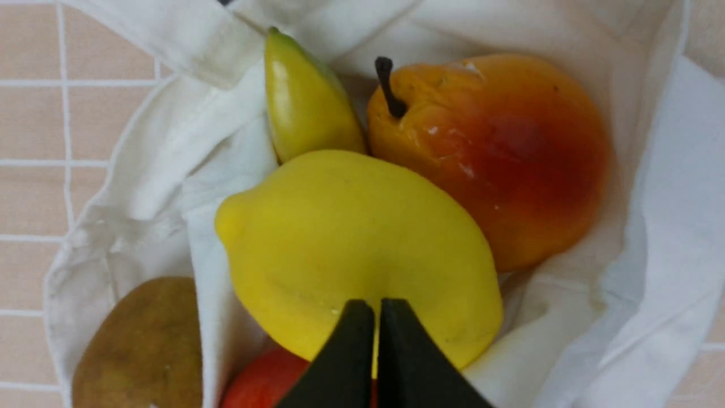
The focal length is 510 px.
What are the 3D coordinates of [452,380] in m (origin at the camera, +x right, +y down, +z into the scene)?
(0.014, 0.027, 0.081)

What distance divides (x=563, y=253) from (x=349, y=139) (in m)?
0.083

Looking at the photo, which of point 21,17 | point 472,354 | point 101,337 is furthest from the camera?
point 21,17

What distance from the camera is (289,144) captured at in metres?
0.168

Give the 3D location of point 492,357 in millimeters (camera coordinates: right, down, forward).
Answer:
(39, 44, 155)

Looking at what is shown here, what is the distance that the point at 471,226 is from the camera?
0.147 metres

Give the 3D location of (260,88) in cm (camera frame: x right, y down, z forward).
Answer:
(-3.6, -4.2, 17.7)

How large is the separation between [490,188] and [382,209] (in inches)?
1.73

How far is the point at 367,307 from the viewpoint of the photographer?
0.360ft

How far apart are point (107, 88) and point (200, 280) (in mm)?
126

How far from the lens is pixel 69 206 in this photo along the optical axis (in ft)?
0.838

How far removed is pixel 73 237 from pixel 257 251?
0.292ft

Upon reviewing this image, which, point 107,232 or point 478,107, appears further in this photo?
point 107,232

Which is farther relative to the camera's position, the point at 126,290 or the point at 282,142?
the point at 126,290

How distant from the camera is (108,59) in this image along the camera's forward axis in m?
0.246

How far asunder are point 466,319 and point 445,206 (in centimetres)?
3.1

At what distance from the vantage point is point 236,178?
180 millimetres

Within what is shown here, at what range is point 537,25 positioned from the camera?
0.184 meters

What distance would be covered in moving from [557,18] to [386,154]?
0.079 metres

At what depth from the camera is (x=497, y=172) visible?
160 mm

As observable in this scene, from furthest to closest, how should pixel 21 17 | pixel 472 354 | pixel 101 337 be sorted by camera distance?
pixel 21 17 → pixel 101 337 → pixel 472 354

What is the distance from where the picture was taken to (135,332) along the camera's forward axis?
17.8 cm
